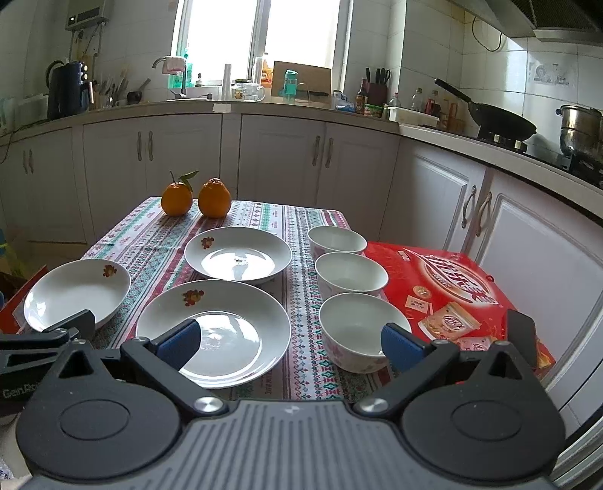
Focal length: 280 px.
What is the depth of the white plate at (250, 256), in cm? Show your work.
Actual span ≈ 18.0 cm
Edge pixels: (186, 246), (290, 262)
Span in the image = √((290 − 186)² + (262 − 246)²) = 105 px
Distance from the camera = focal length × actual span / span in the image = 280 × 18.0 / 105 = 48.0 cm
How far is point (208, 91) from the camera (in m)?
1.406
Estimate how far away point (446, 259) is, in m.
0.618
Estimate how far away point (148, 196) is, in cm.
123.5
